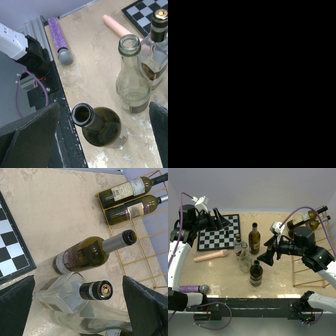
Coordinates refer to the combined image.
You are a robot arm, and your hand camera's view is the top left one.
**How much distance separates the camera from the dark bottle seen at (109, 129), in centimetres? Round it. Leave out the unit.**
26

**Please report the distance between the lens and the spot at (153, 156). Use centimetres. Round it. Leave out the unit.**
39

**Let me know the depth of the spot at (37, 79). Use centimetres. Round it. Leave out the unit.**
58

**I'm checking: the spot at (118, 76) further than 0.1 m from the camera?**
yes

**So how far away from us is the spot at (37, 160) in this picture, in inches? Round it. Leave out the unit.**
4

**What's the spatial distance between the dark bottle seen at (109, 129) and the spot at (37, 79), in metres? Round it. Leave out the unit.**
0.39

